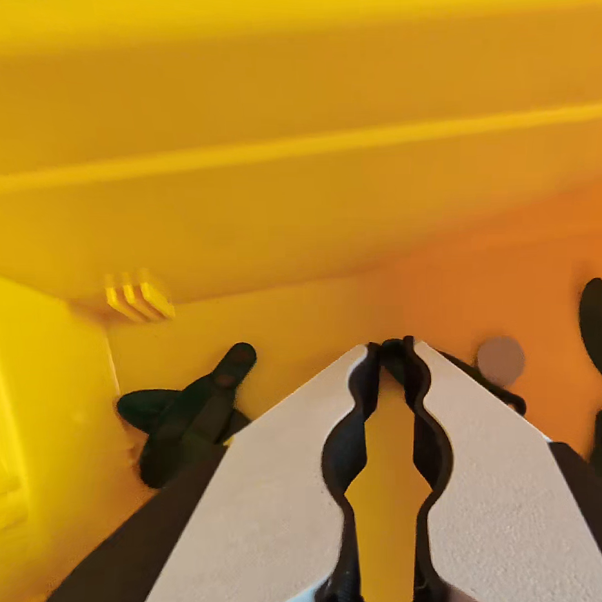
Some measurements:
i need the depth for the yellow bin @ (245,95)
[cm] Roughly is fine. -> 7 cm
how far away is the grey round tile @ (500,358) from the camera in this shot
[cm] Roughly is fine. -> 15 cm
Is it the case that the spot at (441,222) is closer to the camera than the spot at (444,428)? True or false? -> false
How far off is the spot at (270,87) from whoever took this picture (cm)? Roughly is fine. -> 7 cm
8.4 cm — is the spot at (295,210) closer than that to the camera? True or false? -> false
